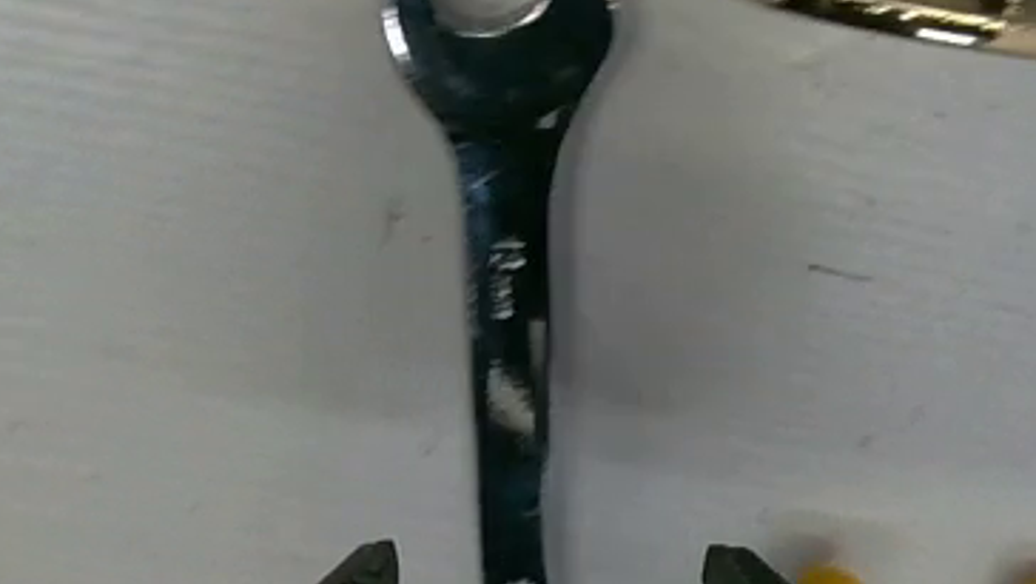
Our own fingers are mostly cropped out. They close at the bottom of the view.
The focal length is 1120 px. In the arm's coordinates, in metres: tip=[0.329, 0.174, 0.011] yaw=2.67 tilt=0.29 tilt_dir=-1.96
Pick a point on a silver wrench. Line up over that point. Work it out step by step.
Silver wrench: at (510, 437)
Where the gripper would land: (550, 467)
Offset right in the picture ≈ -0.005 m
Offset up in the picture ≈ 0.005 m
Picture right, in the arm's axes = (cos(yaw), sin(yaw)) = (cos(2.67), sin(2.67)) = (-0.891, 0.454)
Picture up, in the arm's axes = (-sin(yaw), cos(yaw)) = (-0.454, -0.891)
Move = offset right × picture right + offset up × picture up = -0.005 × (-0.891, 0.454) + 0.005 × (-0.454, -0.891) = (0.002, -0.007) m
Goal = tip + move = (0.329, 0.174) + (0.002, -0.007) = (0.331, 0.167) m
Distance to move = √(0.002² + (-0.007)²) = 0.007 m
Lined up already (within 0.02 m)? 0.007 < 0.02, so yes
